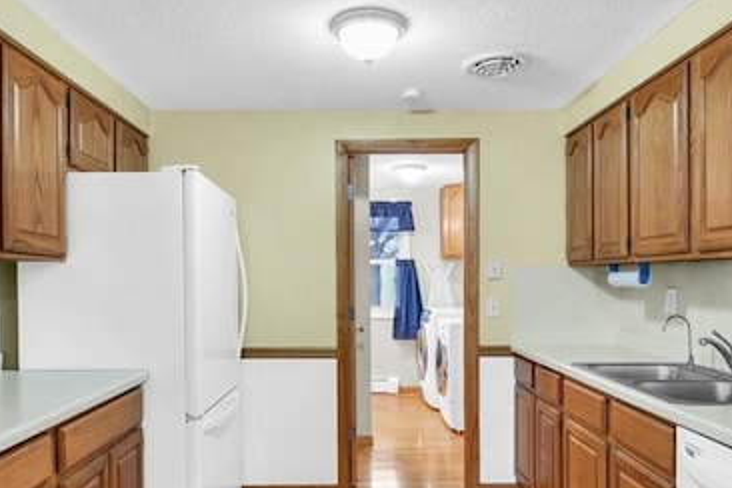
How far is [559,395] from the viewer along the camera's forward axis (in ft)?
8.58

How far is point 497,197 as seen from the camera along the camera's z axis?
336 centimetres

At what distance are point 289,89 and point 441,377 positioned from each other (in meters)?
3.02

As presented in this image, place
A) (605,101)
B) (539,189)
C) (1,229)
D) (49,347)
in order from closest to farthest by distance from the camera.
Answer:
(1,229)
(49,347)
(605,101)
(539,189)

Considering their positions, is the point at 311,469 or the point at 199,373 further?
the point at 311,469

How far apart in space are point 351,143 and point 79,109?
1.44m

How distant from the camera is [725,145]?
1.96m

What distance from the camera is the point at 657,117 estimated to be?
2.39 m

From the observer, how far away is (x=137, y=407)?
7.34 feet

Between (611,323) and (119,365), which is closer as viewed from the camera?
(119,365)

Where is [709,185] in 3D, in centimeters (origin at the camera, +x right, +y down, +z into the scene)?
(120, -20, 205)

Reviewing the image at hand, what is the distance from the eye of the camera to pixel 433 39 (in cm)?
237

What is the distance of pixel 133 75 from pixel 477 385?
96.9 inches

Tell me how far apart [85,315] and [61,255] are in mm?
260

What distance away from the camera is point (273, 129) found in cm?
333

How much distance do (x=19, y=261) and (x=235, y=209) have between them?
1115mm

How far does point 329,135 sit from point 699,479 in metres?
2.47

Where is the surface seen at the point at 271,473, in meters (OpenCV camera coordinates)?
(-0.55, 1.32, 3.21)

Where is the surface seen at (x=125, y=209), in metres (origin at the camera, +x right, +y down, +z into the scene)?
(-0.99, -0.14, 2.30)

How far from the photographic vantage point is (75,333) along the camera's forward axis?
2270 mm

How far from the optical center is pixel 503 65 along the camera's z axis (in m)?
2.62

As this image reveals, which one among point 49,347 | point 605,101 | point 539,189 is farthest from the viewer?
point 539,189
